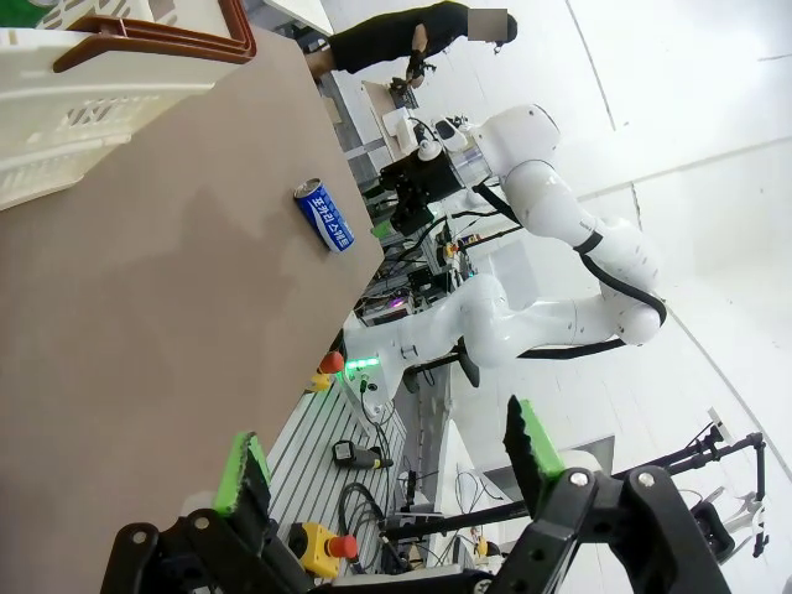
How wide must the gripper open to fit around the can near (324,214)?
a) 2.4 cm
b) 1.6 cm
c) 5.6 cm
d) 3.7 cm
c)
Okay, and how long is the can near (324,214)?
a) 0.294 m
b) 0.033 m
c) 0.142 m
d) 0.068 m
c)
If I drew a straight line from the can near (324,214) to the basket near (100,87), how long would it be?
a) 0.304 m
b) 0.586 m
b)
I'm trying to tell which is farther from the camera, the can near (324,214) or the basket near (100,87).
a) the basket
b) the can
b)
